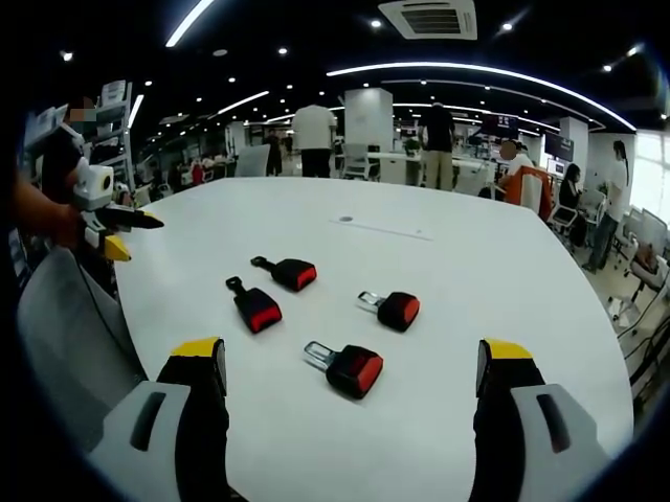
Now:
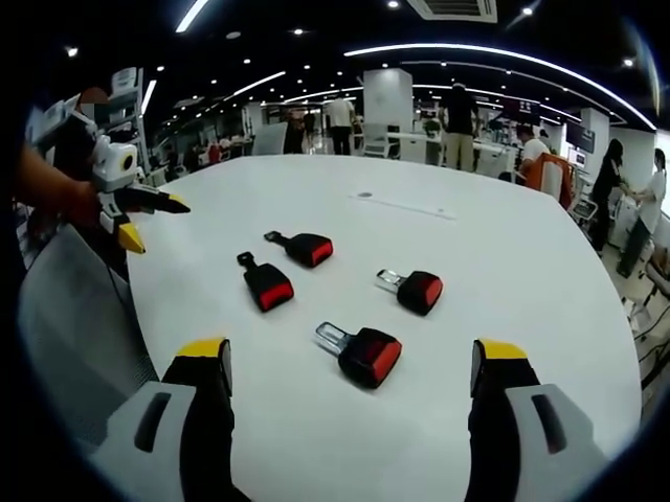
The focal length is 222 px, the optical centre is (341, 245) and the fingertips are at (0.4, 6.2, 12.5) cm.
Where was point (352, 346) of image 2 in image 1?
[337, 362]
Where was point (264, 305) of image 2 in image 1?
[254, 328]
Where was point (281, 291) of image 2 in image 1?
[269, 314]
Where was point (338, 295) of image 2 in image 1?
[323, 316]
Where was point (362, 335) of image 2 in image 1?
[347, 351]
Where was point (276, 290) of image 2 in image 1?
[265, 313]
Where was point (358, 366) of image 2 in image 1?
[344, 378]
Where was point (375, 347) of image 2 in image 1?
[359, 362]
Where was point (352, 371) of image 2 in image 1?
[339, 384]
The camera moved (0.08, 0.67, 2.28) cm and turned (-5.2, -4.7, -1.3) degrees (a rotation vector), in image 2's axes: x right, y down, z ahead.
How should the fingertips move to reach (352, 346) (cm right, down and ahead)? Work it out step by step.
In image 1: (337, 362)
Lens distortion: small
Without the rotation = (337, 362) rotated by (5.2, 4.7, 1.3) degrees = (353, 338)
Shift in y = 338 - 346 = -8 px, too small to triangulate
Depth ≈ 19.1 cm
Right of the camera ≈ 1.0 cm
Down from the camera ≈ 9.4 cm
From the fingertips = (right, down, depth) - fingertips = (1.0, 9.4, 19.1) - (0.4, 6.2, 12.5) = (0.6, 3.2, 6.6) cm
Would the fingertips close on that exact spot? no
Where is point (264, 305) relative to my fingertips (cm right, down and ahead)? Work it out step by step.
In image 1: (254, 328)
Lens distortion: too large to triangulate
Depth ≈ 25.6 cm
Right of the camera ≈ -9.6 cm
Down from the camera ≈ 7.5 cm
From the fingertips = (right, down, depth) - fingertips = (-9.6, 7.5, 25.6) - (0.4, 6.2, 12.5) = (-10.0, 1.3, 13.1) cm
Would the fingertips close on that exact spot? no
